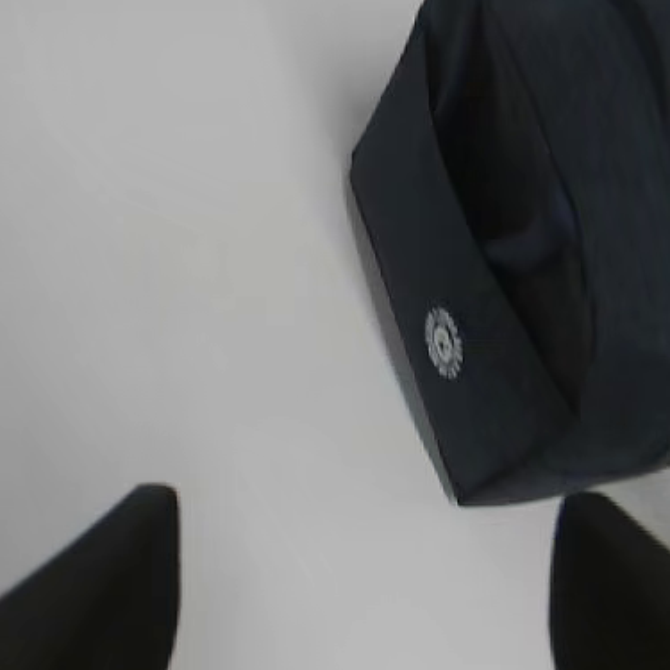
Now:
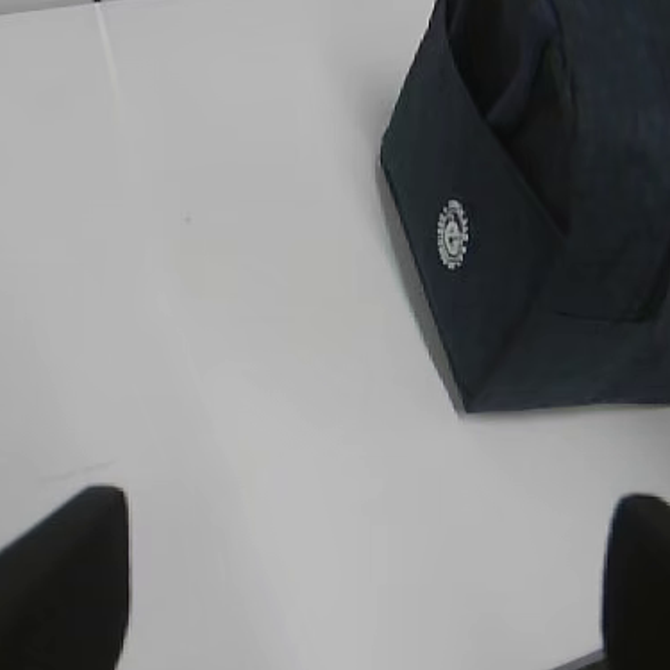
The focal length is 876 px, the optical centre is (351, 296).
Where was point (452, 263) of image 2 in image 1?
[443, 370]
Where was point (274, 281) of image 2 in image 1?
[255, 358]
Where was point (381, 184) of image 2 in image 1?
[354, 215]
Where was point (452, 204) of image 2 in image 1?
[443, 313]
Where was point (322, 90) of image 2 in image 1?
[278, 82]
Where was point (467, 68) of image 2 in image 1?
[457, 172]
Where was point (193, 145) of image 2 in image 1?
[146, 176]
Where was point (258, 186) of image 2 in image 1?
[223, 229]
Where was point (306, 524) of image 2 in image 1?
[319, 652]
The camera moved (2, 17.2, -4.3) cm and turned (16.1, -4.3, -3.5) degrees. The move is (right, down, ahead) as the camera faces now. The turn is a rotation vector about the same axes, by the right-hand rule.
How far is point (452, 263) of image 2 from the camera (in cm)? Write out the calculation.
Same point in image 1: (443, 370)
Lens distortion: small
Without the rotation = (443, 370) rotated by (-16.1, 4.3, 3.5) degrees = (506, 642)
Disparity in y = 642 - 263 = 379 px
Pixels from centre = 642 - 296 = 346 px
Depth = (focal length * move down - pixels from centre * move ahead) / disparity = (876 * 17.2 - 346 * (-4.3)) / 379 = (15067.2 - (-1487.8)) / 379 = 16555 / 379 = 43.7 cm
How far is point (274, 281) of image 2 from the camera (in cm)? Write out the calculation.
Same point in image 1: (255, 358)
Lens distortion: small
Without the rotation = (255, 358) rotated by (-16.1, 4.3, 3.5) degrees = (306, 612)
Disparity in y = 612 - 281 = 331 px
Pixels from centre = 612 - 296 = 316 px
Depth = (focal length * move down - pixels from centre * move ahead) / disparity = (876 * 17.2 - 316 * (-4.3)) / 331 = (15067.2 - (-1358.8)) / 331 = 16426 / 331 = 49.6 cm
